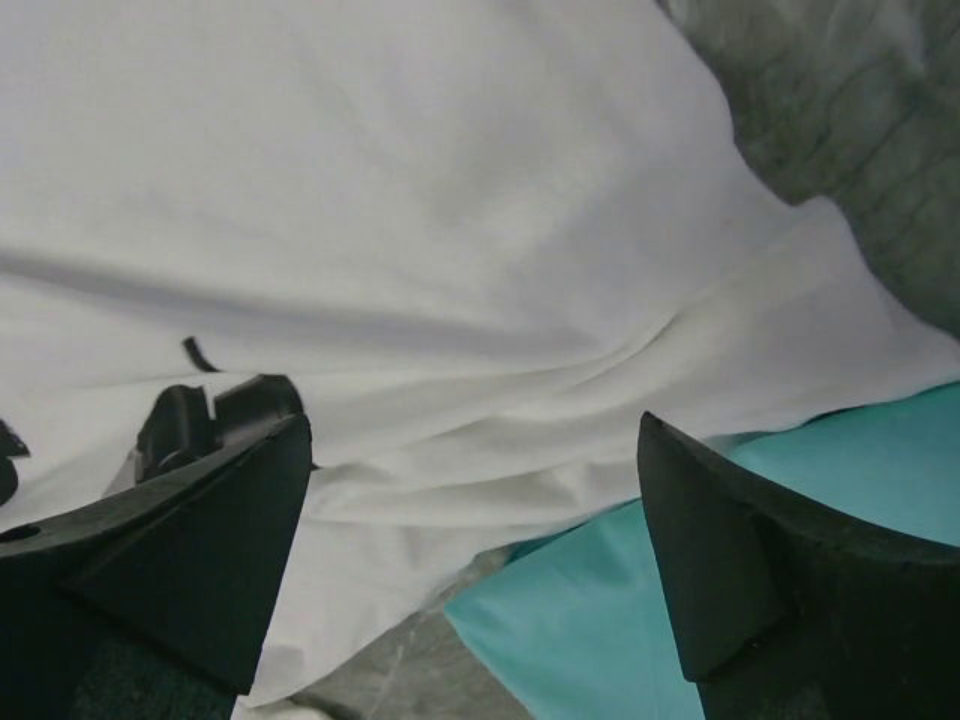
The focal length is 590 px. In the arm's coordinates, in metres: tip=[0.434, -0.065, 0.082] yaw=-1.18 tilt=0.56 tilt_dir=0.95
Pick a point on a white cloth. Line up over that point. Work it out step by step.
White cloth: at (485, 218)
Where the gripper would land: (538, 339)
Error right in the image ≈ -0.019 m
Error up in the image ≈ 0.041 m
Image right, in the arm's axes = (cos(yaw), sin(yaw)) = (cos(-1.18), sin(-1.18)) = (0.381, -0.925)
Image up, in the arm's axes = (-sin(yaw), cos(yaw)) = (0.925, 0.381)
Move = error right × image right + error up × image up = -0.019 × (0.381, -0.925) + 0.041 × (0.925, 0.381) = (0.031, 0.033) m
Target = tip + move = (0.434, -0.065) + (0.031, 0.033) = (0.465, -0.032) m
Length of the move = √(0.031² + 0.033²) = 0.045 m
Lined up before the move (within 0.02 m)? 0.045 ≥ 0.02, so no
